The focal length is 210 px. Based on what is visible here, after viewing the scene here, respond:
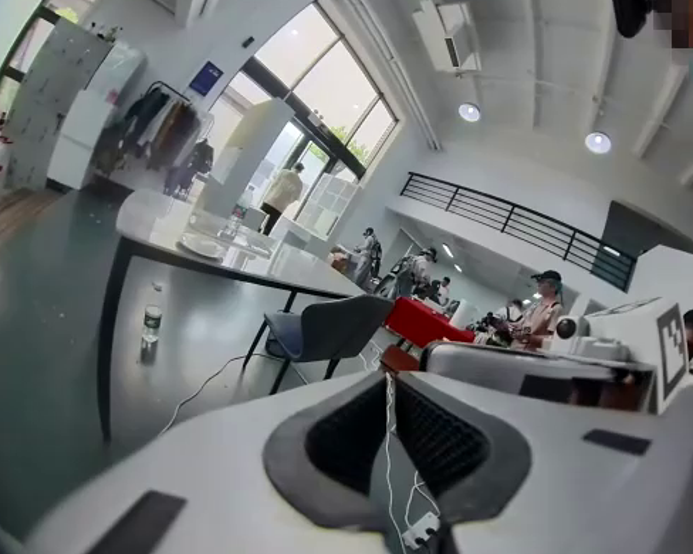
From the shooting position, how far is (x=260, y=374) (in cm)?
125.7

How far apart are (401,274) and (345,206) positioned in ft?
4.971

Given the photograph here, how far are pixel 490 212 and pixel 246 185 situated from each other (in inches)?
190.74

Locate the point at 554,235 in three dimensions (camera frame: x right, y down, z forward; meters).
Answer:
(4.325, -0.838, 3.146)

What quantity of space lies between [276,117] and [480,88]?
5066mm

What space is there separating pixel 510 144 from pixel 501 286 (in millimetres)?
4169

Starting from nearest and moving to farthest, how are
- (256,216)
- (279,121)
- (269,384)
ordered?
(269,384) → (279,121) → (256,216)

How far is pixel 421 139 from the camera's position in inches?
207.17

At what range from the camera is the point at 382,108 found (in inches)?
174.17

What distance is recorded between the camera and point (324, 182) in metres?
3.914

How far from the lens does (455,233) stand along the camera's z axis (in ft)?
14.539

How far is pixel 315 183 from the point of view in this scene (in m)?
4.417

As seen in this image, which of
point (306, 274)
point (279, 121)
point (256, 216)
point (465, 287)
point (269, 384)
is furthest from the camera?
point (465, 287)

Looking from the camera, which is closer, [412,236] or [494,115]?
[494,115]

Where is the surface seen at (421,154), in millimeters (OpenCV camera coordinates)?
(2133, -3703, 5525)

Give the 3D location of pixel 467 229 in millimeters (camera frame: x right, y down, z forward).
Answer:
(2730, -1075, 4256)

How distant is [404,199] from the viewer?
545.5cm

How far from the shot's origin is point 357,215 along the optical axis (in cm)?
518.4

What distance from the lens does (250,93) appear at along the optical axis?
2.824 meters

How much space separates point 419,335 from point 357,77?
5.265 metres

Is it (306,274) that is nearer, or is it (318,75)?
(306,274)

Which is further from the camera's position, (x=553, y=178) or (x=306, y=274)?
(x=553, y=178)

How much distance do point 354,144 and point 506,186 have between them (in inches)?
150.13
